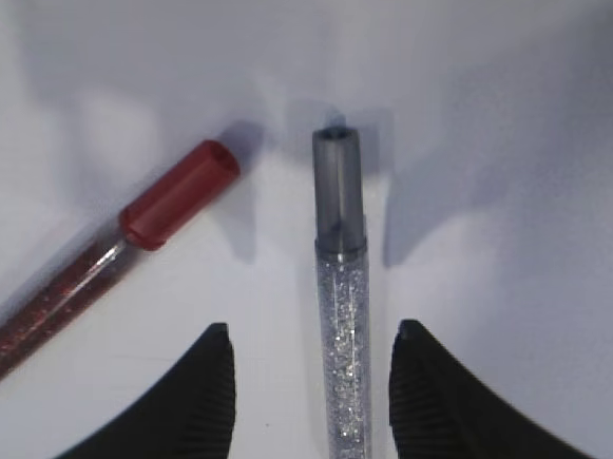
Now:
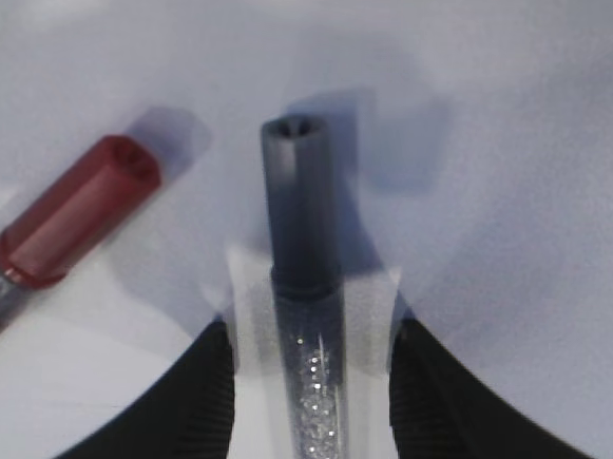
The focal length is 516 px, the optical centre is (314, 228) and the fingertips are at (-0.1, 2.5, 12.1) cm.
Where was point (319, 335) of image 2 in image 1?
[349, 289]
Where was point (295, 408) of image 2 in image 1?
[330, 353]
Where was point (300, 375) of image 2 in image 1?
[334, 323]
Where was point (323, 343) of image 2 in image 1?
[353, 296]
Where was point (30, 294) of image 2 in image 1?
[141, 254]
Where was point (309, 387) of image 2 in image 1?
[341, 334]
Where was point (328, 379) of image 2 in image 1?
[356, 327]
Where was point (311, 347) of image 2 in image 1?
[343, 300]
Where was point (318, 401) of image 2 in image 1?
[348, 346]
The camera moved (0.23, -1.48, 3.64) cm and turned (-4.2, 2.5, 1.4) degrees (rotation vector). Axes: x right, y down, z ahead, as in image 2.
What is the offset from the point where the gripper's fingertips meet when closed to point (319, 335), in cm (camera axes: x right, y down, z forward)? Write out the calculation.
Match in image 1: (349, 289)
Lens distortion: small
With the camera's turn undone = (349, 289) rotated by (4.2, -2.5, -1.4) degrees = (327, 250)
Disparity in y = 250 - 335 = -85 px
Pixels from centre = 250 - 228 = 22 px
Depth = (focal length * move down - pixels from centre * move ahead) / disparity = (516 * (-1.48) - 22 * 3.64) / (-85) = (-763.68 - 80.08) / (-85) = -843.76 / (-85) = 9.9 cm
Right of the camera = (x - centre x) * depth / focal length = (319 - 314) * 9.9 / 516 = 0.1 cm
Down from the camera = (y - centre y) * depth / focal length = (335 - 228) * 9.9 / 516 = 2.1 cm
From the fingertips = (right, down, depth) - fingertips = (0.1, 2.1, 9.9) - (-0.1, 2.5, 12.1) = (0.2, -0.4, -2.2) cm
Between the fingers? maybe
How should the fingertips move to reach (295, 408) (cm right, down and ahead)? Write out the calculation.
Match in image 1: (330, 353)
Lens distortion: small
With the camera's turn undone = (330, 353) rotated by (4.2, -2.5, -1.4) degrees = (310, 313)
Disparity in y = 313 - 408 = -95 px
Pixels from centre = 313 - 228 = 85 px
Depth = (focal length * move down - pixels from centre * move ahead) / disparity = (516 * (-1.48) - 85 * 3.64) / (-95) = (-763.68 - 309.4) / (-95) = -1073.08 / (-95) = 11.3 cm
Right of the camera = (x - centre x) * depth / focal length = (295 - 314) * 11.3 / 516 = -0.4 cm
Down from the camera = (y - centre y) * depth / focal length = (408 - 228) * 11.3 / 516 = 3.9 cm
From the fingertips = (right, down, depth) - fingertips = (-0.4, 3.9, 11.3) - (-0.1, 2.5, 12.1) = (-0.3, 1.4, -0.8) cm
Between the fingers? yes
